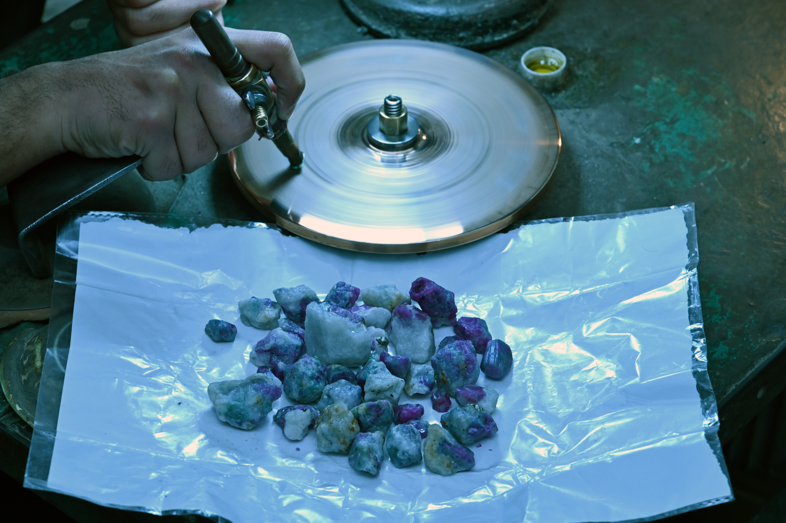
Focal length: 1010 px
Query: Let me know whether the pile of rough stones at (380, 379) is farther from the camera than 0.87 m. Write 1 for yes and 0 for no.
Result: 0
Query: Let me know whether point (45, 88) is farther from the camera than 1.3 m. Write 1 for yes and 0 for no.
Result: 0
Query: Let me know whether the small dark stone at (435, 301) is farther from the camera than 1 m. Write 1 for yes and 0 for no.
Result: 0
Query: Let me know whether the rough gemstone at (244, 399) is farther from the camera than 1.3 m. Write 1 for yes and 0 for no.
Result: 0
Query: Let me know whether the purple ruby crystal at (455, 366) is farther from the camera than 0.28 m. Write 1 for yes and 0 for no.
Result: 1
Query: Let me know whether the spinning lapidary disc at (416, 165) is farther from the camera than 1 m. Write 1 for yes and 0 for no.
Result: 0
